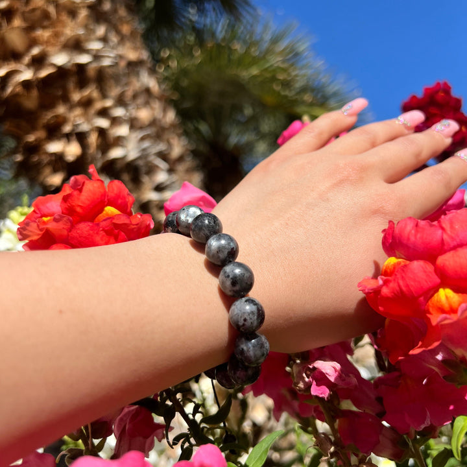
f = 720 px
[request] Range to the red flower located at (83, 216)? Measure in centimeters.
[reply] Estimated at 27.6 centimeters.
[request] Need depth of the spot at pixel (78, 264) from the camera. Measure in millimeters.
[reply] Estimated at 238 millimeters.
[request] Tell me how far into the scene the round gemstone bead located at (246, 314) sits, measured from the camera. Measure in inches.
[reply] I'd say 9.8 inches.
